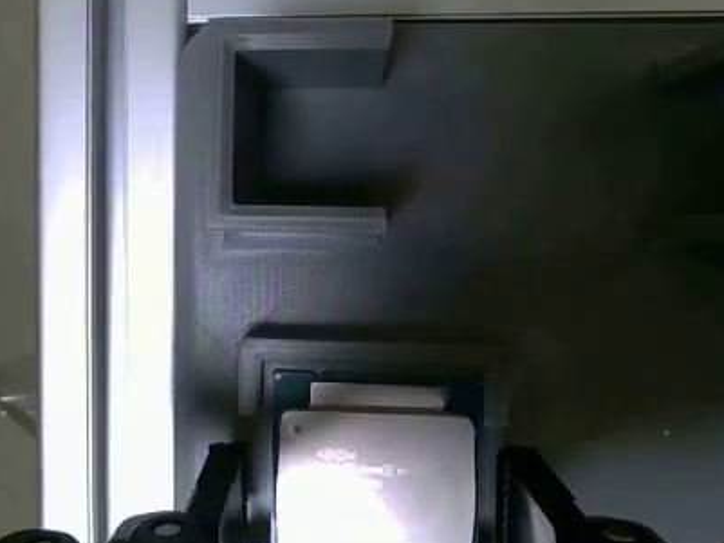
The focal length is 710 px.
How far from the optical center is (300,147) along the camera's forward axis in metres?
0.16

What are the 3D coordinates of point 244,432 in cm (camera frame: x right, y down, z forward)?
(-2.7, 3.7, 16.1)

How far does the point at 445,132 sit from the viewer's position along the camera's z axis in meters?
0.16

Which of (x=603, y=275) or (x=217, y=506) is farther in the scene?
(x=603, y=275)

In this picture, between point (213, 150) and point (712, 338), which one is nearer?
point (213, 150)

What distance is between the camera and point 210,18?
0.16 meters

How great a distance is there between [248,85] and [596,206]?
0.268 feet

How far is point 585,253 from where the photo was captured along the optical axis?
16.4 centimetres

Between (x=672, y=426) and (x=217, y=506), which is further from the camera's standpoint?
(x=672, y=426)

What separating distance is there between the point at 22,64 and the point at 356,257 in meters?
0.91

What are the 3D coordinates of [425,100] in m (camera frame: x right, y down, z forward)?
(0.014, -0.039, 0.161)

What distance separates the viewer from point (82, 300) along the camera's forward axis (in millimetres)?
168

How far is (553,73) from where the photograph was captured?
0.16 m

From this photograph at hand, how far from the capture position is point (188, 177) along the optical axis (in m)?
0.16

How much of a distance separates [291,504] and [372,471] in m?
0.02

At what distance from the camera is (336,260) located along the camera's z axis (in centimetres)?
16.3

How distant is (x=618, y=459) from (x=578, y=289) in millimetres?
39

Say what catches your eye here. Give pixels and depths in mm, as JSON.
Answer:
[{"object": "cpu", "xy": [374, 504], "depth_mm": 152}]
